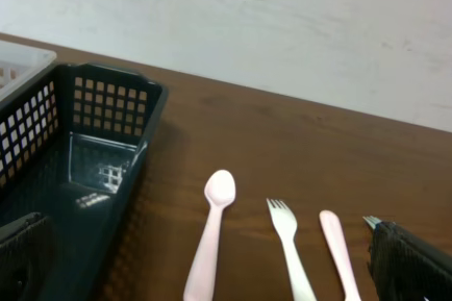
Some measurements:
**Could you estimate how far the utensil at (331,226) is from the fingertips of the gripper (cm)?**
29.2 cm, roughly.

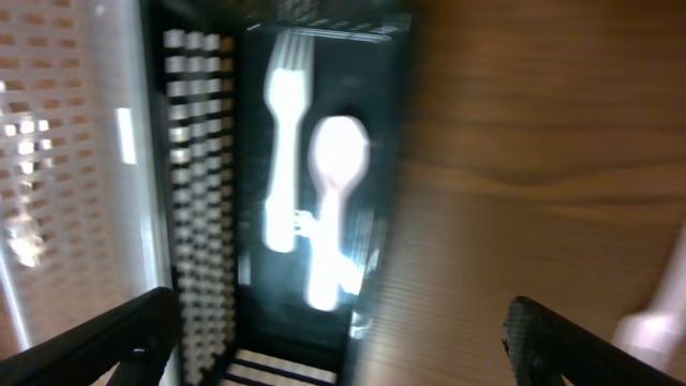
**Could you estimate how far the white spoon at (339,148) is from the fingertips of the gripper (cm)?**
15.7 cm, roughly.

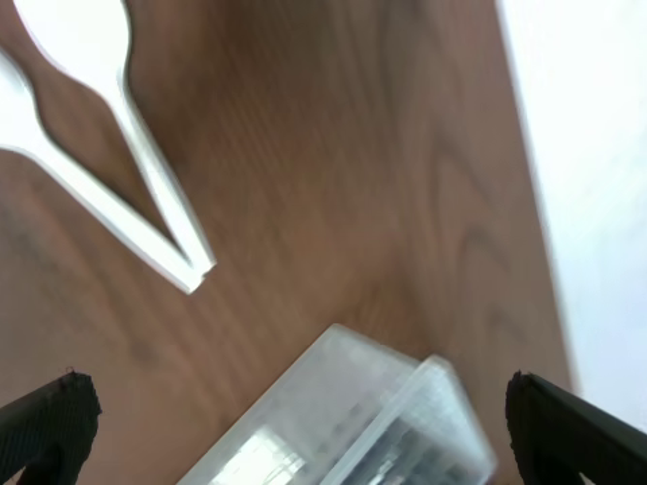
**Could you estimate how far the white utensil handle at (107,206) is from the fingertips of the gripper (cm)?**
15.1 cm, roughly.

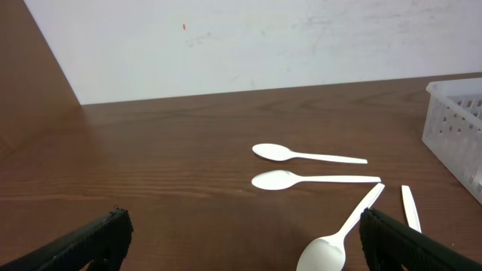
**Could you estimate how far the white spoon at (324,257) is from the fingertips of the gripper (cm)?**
18.8 cm, roughly.

